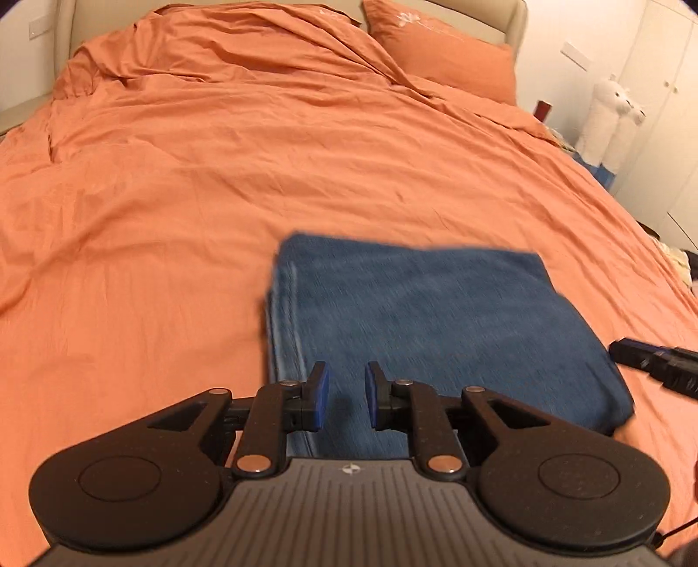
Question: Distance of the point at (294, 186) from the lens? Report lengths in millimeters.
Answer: About 336 mm from the camera.

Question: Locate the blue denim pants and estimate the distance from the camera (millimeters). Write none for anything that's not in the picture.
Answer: (436, 322), 220 mm

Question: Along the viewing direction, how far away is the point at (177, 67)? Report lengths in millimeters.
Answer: Its depth is about 533 mm.

